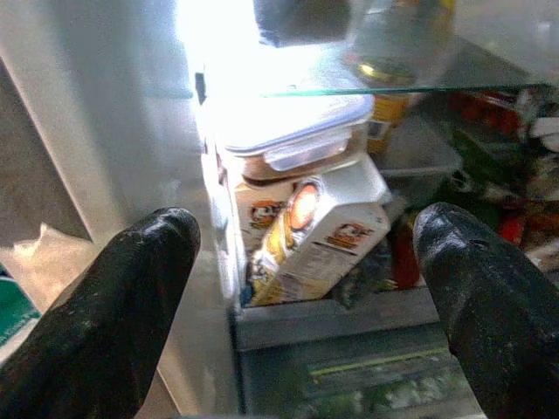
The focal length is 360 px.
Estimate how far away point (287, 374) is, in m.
0.439
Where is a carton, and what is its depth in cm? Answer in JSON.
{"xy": [333, 220], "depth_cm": 30.8}
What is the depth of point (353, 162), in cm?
31.9
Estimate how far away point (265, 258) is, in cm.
37.5
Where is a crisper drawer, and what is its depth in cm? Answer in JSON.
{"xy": [400, 373], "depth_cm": 45.0}
